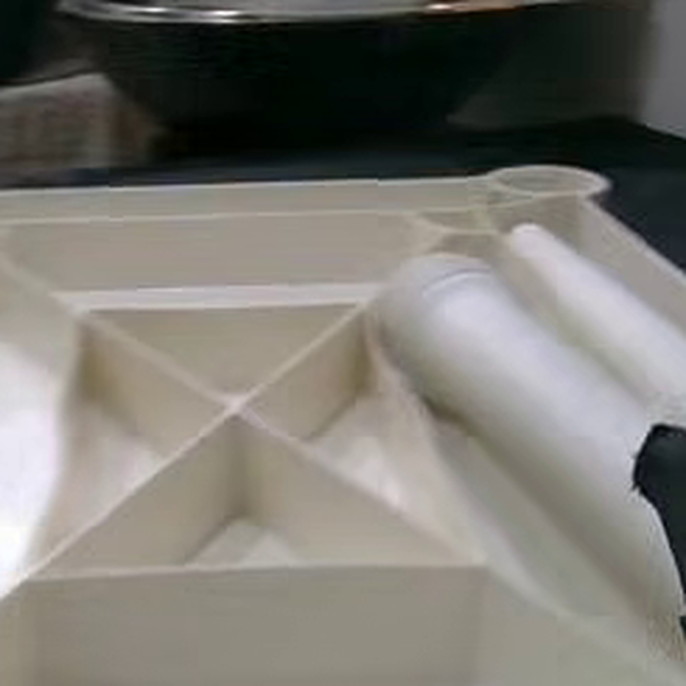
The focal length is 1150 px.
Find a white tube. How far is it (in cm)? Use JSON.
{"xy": [544, 407], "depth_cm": 29.2}
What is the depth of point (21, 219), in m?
0.44
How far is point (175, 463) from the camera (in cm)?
26.9
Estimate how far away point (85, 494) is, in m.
0.30
